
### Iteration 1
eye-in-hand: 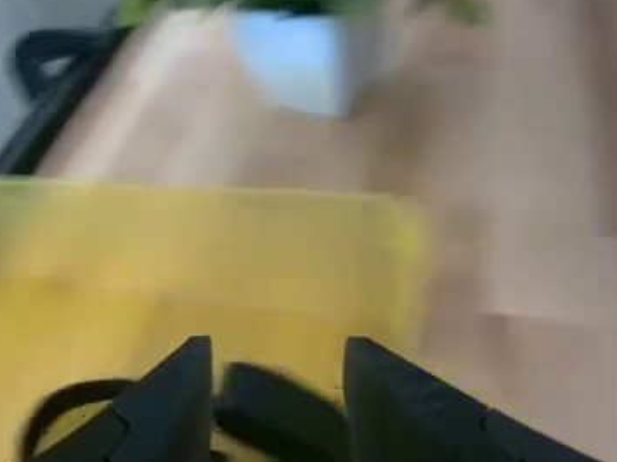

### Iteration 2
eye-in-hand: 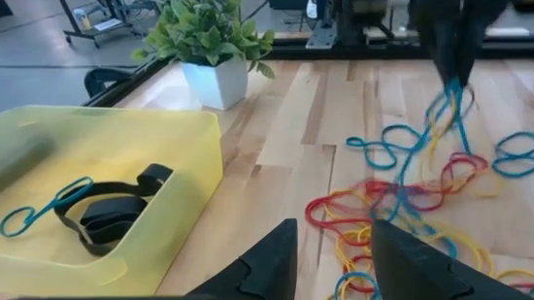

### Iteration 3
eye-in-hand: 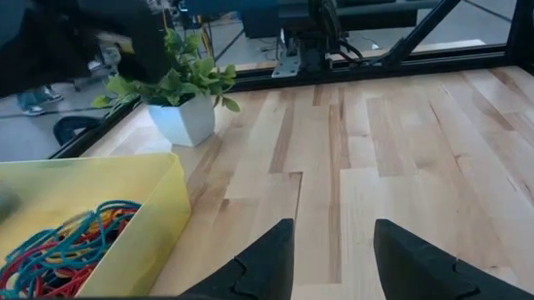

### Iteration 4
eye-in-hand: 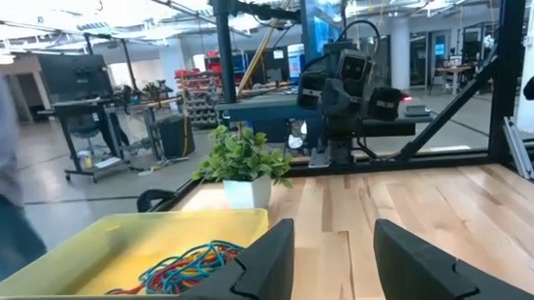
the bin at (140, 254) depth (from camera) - 41 centimeters
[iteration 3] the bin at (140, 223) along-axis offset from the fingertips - 13 centimeters
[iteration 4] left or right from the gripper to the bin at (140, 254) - left
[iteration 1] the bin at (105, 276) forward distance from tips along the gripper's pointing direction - 16 centimeters
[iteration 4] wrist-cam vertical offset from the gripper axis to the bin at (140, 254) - down 18 centimeters
